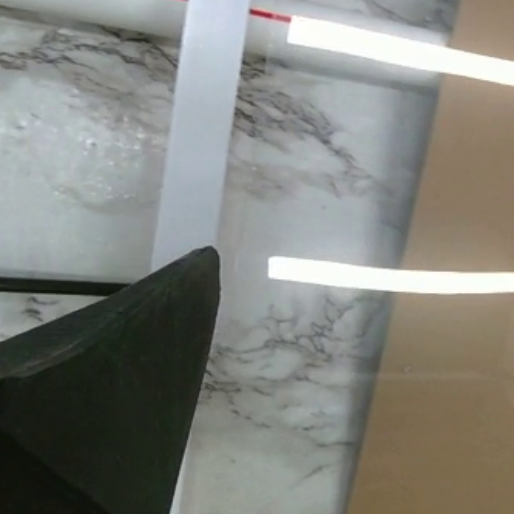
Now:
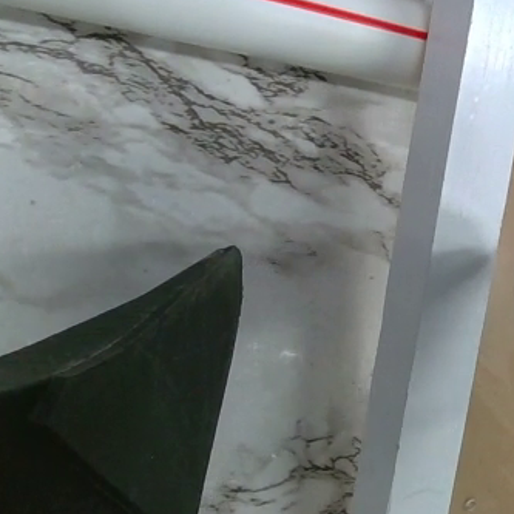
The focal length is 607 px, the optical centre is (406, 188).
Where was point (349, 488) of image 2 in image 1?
[310, 360]
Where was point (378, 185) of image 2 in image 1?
[328, 141]
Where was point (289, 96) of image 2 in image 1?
[261, 78]
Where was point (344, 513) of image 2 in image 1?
[306, 378]
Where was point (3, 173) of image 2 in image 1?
[76, 125]
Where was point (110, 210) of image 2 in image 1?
[141, 151]
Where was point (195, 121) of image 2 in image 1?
hidden
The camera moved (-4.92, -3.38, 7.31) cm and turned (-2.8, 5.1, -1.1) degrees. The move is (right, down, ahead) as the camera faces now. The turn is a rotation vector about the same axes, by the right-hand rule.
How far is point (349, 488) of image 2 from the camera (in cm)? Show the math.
Match in image 1: (310, 360)
Lens distortion: small
Corrected for the turn = (310, 360) rotated by (2.8, -5.1, 1.1) degrees = (252, 329)
Parallax in y = 329 − 488 = -159 px
Pixels from centre = 329 − 188 = 141 px
Depth = (focal length × move down − pixels from centre × move ahead) / parallax = (607 × (-3.38) − 141 × 7.31) / (-159) = (-2051.66 − 1030.71) / (-159) = -3082.37 / (-159) = 19.4 cm
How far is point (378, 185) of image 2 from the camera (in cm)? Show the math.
Match in image 1: (328, 141)
Lens distortion: small
Corrected for the turn = (328, 141) rotated by (2.8, -5.1, 1.1) degrees = (273, 108)
Parallax in x = 273 − 378 = -105 px
Pixels from centre = 273 − 406 = -133 px
Depth = (focal length × move right − pixels from centre × move ahead) / parallax = (607 × (-4.92) − (-133) × 7.31) / (-105) = (-2986.44 − (-972.23)) / (-105) = -2014.21 / (-105) = 19.2 cm
